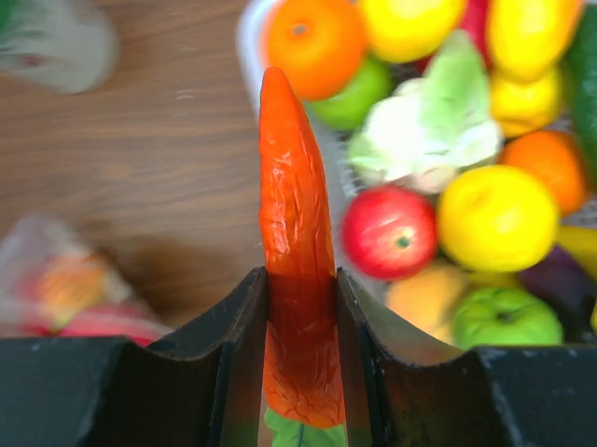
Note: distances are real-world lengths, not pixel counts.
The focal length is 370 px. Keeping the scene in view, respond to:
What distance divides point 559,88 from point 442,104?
0.305ft

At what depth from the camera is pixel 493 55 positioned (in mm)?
252

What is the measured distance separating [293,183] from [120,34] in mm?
383

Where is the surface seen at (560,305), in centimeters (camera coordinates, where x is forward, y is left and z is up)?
(24.7, -17.3, -5.2)

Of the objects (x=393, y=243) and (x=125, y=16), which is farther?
(x=125, y=16)

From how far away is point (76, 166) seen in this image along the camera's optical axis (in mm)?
419

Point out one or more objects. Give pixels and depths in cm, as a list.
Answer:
- orange toy carrot (298,242): 13.6 cm

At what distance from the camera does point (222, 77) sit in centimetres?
38.5

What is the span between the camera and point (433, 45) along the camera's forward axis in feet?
0.816

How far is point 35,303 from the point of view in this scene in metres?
0.326

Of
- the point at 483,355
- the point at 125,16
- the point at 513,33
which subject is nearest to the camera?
the point at 483,355

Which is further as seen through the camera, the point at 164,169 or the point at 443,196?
the point at 164,169

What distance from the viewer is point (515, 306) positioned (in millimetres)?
244

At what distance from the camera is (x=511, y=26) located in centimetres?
23.1

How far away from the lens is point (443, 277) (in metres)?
0.296

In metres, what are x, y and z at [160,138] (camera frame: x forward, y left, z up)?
(0.400, 0.159, 0.100)

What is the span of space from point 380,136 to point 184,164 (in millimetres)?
222

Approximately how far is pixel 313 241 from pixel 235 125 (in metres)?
0.284
